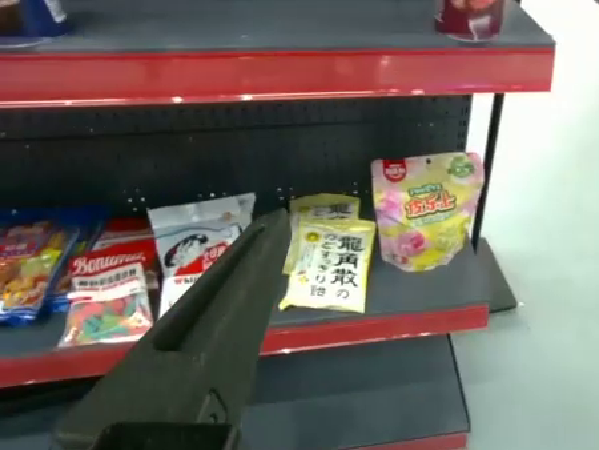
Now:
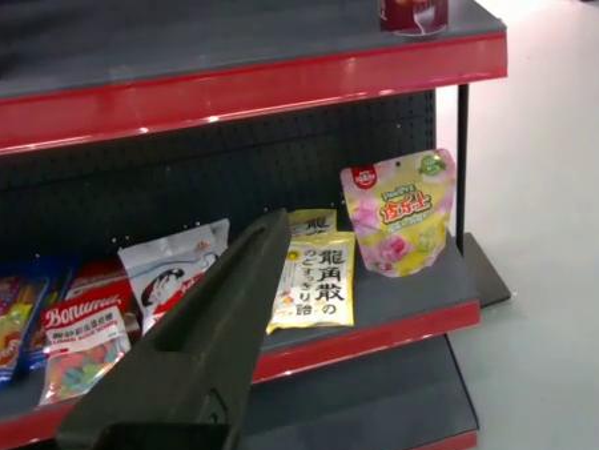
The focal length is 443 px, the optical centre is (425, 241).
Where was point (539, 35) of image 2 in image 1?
[579, 51]
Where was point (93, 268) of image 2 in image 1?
[122, 223]
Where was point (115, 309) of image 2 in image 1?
[138, 266]
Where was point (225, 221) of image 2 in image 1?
[252, 195]
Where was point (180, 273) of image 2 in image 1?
[204, 239]
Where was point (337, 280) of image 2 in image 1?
[353, 266]
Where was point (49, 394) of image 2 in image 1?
[69, 338]
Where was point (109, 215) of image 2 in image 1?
[143, 175]
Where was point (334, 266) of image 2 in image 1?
[352, 253]
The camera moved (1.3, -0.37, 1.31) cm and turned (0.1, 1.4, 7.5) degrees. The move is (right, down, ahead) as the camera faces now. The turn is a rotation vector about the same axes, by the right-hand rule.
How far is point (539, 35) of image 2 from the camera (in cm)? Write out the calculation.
Same point in image 1: (579, 51)
Lens distortion: small
With the camera's turn undone = (579, 51) rotated by (-0.1, -1.4, -7.5) degrees = (541, 36)
Parallax in x = 541 − 539 = 2 px, too small to triangulate
Depth by eye ≈ 283.8 cm
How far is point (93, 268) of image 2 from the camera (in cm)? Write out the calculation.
Same point in image 1: (122, 223)
Lens distortion: small
With the camera's turn undone = (122, 223) rotated by (-0.1, -1.4, -7.5) degrees = (106, 265)
Parallax in x = 106 − 93 = 13 px
Pixels from centre = 106 − 425 = -319 px
Depth = (focal length × move right − pixels from centre × move ahead) / parallax = (443 × 1.3 − (-319) × 1.31) / 13 = (575.9 − (-417.89)) / 13 = 993.79 / 13 = 76.4 cm
